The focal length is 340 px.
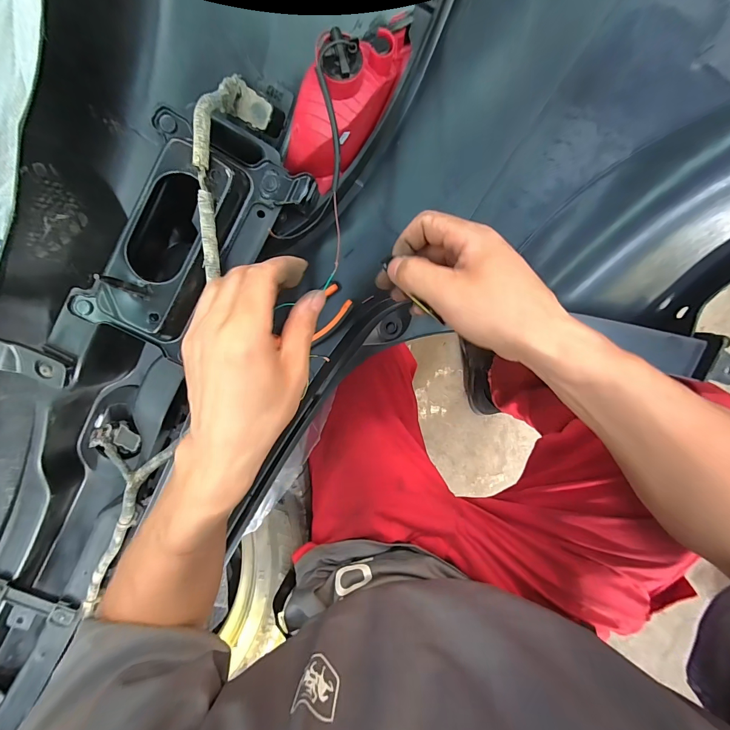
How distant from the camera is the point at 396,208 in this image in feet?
1.298

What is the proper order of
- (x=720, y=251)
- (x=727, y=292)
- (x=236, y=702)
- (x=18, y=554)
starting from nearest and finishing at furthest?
(x=236, y=702) → (x=720, y=251) → (x=18, y=554) → (x=727, y=292)

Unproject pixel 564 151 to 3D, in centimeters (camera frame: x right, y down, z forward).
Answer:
(19.2, -20.6, 33.3)

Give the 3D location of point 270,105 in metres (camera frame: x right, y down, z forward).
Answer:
(-0.095, -0.260, 0.345)

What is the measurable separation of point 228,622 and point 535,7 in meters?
0.806

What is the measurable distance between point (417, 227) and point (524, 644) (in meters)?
0.324

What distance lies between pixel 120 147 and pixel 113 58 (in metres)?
0.072

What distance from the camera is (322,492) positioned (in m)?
0.503

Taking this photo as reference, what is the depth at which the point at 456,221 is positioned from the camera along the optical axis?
24.8 cm

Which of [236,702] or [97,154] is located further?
[97,154]

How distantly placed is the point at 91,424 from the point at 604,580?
620 millimetres

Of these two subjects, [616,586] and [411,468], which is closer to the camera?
[616,586]

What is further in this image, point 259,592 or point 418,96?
point 259,592

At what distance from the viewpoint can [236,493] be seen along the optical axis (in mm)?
235

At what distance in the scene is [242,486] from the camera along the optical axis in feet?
0.774

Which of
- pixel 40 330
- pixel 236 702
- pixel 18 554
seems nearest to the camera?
pixel 236 702

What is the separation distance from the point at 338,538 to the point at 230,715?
26.8cm

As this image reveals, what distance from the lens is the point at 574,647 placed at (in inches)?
10.10

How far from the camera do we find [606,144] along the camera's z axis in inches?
12.54

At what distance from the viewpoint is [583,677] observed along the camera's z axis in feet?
0.761

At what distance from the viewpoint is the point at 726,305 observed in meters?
0.805

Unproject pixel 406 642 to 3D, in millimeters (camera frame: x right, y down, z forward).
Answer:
(32, 211, 262)

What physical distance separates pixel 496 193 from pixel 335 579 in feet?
1.620
